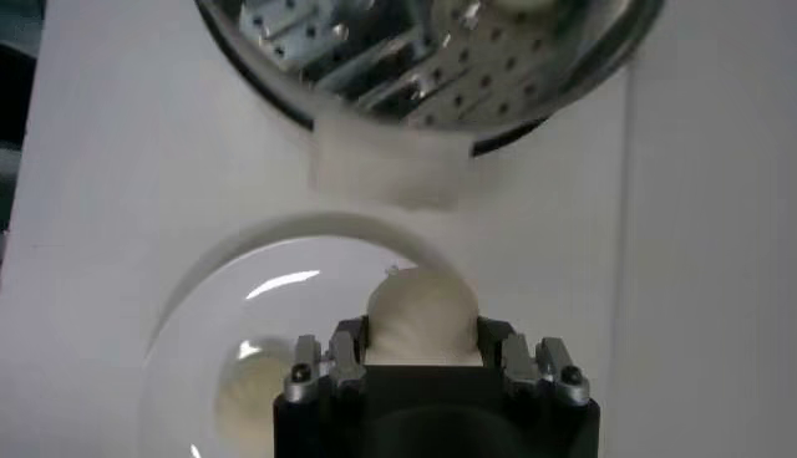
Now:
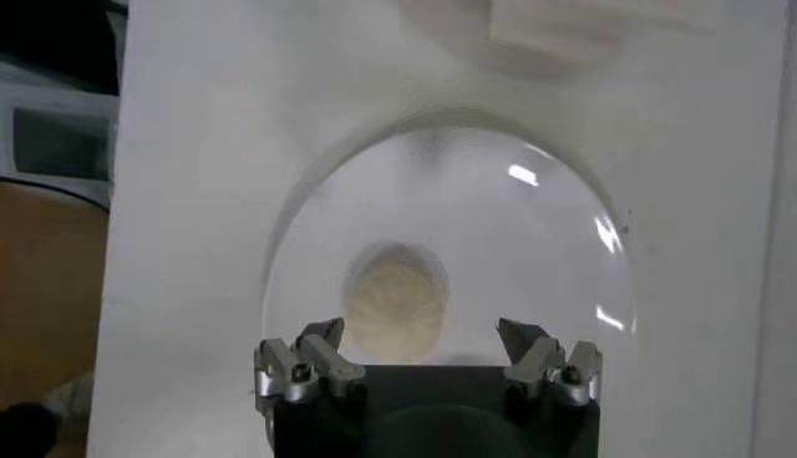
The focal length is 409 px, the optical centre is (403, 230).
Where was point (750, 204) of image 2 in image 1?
[548, 309]
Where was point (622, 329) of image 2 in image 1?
hidden
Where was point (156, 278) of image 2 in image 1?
[40, 368]
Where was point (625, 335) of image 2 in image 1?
hidden
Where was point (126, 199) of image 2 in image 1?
[19, 301]
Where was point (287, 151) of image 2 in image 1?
[165, 263]
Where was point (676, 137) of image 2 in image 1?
[490, 256]
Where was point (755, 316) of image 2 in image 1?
hidden
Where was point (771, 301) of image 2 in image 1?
hidden
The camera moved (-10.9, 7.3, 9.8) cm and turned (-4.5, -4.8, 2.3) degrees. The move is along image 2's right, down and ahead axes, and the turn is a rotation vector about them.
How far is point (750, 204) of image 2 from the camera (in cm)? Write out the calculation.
In image 1: (548, 309)
Lens distortion: small
With the camera's turn undone = (548, 309) rotated by (4.5, 4.8, -2.3) degrees = (588, 272)
Shift in x = 588 - 750 = -162 px
Pixels from centre = 588 - 403 = 185 px
Depth = (focal length * move right - pixels from centre * move ahead) / shift = (409 * (-10.9) - 185 * 9.8) / (-162) = (-4458.1 - 1813) / (-162) = -6271.1 / (-162) = 38.7 cm
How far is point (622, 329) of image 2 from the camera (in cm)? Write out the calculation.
In image 1: hidden, so can't triangulate
Depth by eye ~ 36.5 cm
